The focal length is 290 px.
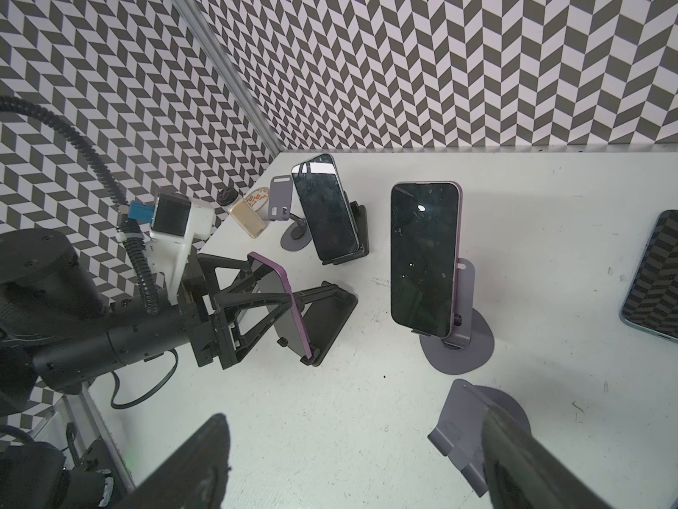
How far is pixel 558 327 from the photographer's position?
307 millimetres

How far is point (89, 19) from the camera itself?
1.749 ft

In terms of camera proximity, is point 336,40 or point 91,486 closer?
point 91,486

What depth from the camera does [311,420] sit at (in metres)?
0.357

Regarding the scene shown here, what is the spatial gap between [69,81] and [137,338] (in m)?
0.546

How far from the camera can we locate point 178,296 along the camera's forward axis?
10.06 inches

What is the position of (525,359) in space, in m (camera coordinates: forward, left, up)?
(0.302, -0.201, -0.106)

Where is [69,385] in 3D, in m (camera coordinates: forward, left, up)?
(0.236, 0.227, -0.103)

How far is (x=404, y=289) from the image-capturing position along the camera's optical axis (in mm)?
302

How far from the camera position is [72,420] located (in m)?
0.541

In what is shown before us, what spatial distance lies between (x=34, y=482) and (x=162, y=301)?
12.14 inches

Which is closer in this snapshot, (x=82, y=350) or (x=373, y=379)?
(x=82, y=350)

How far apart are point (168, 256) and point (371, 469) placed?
0.950ft

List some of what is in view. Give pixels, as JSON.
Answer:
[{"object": "black stand", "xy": [362, 230]}, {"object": "grey stand", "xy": [463, 340]}]

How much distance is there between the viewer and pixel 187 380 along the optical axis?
48.4 cm

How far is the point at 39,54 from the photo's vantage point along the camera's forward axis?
0.496 meters

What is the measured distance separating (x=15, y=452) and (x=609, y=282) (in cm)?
73.1

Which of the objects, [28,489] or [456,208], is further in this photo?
[28,489]
